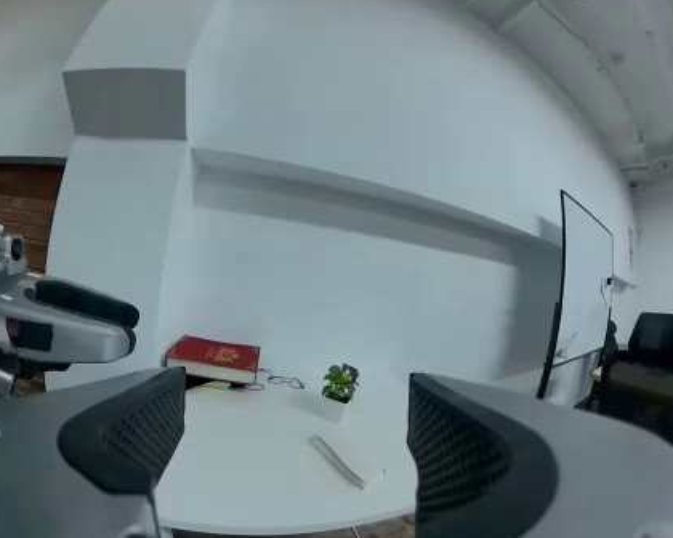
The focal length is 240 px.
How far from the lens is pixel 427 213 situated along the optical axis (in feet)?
3.26

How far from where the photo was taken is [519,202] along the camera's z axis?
1013 mm

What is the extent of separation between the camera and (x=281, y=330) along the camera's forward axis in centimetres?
82.5

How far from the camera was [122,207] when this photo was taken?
494mm

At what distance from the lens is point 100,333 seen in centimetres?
11.0

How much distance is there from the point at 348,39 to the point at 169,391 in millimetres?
1161

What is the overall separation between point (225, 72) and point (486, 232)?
1.28 m

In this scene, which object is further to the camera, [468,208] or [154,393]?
[468,208]

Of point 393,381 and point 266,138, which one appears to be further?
point 393,381

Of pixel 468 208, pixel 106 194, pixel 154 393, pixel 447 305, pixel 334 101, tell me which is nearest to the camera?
pixel 154 393

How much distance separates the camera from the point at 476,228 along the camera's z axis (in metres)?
1.08

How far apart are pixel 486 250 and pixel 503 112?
0.72m

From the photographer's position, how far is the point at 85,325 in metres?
0.10

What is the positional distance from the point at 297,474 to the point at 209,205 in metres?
0.80

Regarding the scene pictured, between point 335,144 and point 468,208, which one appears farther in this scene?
point 468,208

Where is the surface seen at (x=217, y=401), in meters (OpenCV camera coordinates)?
(-0.308, 0.360, 0.554)

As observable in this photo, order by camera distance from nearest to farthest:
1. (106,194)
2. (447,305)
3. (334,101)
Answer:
(106,194), (334,101), (447,305)

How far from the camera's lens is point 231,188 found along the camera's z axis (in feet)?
2.51

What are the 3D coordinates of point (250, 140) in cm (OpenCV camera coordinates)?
(-24.6, -38.6, 63.4)

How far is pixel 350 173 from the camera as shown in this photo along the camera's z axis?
734 millimetres

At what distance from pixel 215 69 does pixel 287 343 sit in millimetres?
980

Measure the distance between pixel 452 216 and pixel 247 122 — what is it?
0.88 meters

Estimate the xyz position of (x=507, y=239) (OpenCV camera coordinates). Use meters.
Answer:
(0.895, -0.145, 1.161)
